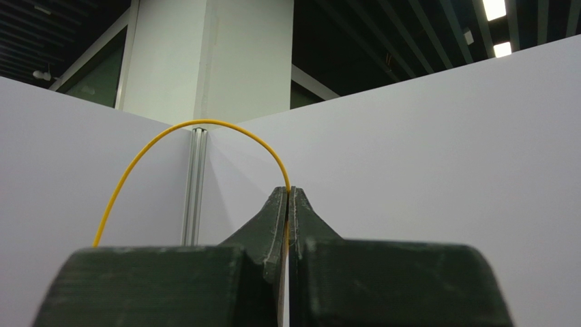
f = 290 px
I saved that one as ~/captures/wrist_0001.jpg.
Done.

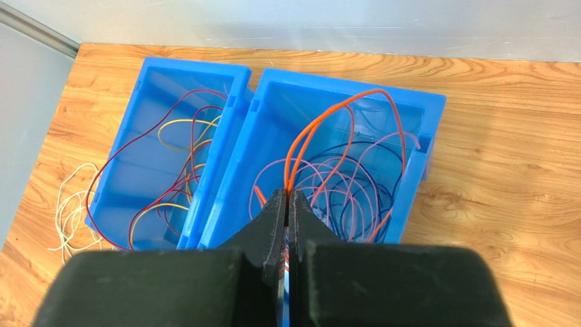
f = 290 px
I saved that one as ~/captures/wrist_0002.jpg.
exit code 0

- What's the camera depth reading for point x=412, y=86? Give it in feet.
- The distance between the lens and point x=412, y=86 is 1.0 ft.
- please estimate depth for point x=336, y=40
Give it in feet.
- Point x=336, y=40 sits 1.1 ft from the camera.
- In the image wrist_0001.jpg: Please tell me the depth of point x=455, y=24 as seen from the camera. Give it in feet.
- The range from the camera to point x=455, y=24 is 7.8 ft.
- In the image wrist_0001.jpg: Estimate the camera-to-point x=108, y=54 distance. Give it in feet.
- From where the picture was taken, point x=108, y=54 is about 8.0 ft away.
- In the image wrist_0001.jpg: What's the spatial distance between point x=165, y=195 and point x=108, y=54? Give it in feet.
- The direct distance between point x=165, y=195 and point x=108, y=54 works out to 7.4 ft.
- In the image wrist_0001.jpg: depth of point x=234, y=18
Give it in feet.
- The depth of point x=234, y=18 is 4.7 ft.
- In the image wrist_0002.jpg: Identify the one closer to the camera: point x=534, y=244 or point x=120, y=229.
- Of point x=534, y=244 and point x=120, y=229, the shallower in depth is point x=534, y=244.
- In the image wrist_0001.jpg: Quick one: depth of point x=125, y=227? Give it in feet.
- Point x=125, y=227 appears at a camera distance of 2.3 ft.
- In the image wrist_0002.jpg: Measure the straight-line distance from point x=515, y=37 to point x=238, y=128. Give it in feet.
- Point x=515, y=37 and point x=238, y=128 sit about 0.8 ft from each other.
